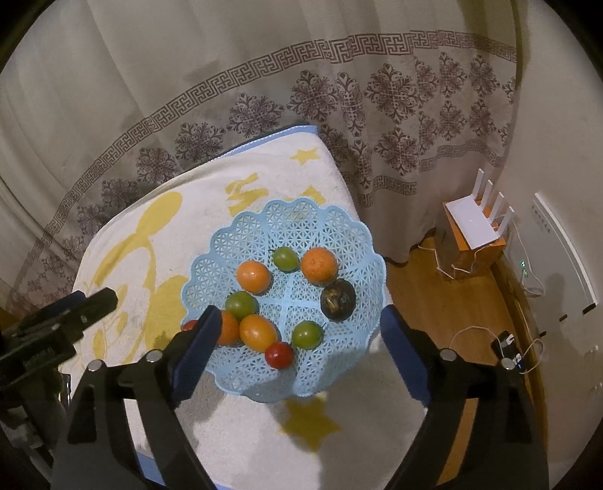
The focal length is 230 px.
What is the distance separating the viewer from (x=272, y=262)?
11.31 inches

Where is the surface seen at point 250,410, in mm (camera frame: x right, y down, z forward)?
(-51, 172, 195)

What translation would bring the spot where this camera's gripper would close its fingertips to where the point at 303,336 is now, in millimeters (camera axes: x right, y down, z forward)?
(3, 47, 74)

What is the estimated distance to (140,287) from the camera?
35.5cm

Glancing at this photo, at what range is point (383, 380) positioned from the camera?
180 millimetres

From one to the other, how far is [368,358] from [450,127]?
719mm

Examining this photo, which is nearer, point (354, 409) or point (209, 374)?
point (354, 409)

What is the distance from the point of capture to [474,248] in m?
0.636

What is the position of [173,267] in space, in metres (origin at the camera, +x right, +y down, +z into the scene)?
(-0.214, 0.036, 0.350)

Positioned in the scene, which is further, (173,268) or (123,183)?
(123,183)

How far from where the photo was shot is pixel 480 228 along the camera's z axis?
0.650 metres

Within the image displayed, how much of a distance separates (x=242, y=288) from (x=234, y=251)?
4.9 cm

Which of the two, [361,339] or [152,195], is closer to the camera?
[361,339]

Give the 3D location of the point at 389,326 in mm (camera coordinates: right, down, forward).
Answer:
(43, 38, 100)

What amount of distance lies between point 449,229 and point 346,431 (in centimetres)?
83.3

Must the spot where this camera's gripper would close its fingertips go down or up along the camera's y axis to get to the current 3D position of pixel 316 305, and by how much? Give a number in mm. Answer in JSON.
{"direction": "down", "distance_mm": 26}

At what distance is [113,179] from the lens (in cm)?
49.3

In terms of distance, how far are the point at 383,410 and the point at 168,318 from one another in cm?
30.8

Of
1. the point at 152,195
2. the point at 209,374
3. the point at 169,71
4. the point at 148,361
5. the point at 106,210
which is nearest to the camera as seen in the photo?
the point at 148,361

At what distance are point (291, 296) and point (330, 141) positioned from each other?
480 mm

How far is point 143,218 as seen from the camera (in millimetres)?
477

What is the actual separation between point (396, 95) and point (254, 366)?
53.5 cm

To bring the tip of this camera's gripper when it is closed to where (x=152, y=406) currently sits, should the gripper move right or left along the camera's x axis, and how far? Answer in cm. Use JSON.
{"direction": "left", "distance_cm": 4.5}

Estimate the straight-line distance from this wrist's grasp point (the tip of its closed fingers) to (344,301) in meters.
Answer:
0.087

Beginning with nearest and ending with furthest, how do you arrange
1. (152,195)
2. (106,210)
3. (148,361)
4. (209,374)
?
(148,361), (209,374), (152,195), (106,210)

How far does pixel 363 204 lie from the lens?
2.101 ft

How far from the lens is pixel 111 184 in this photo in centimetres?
50.3
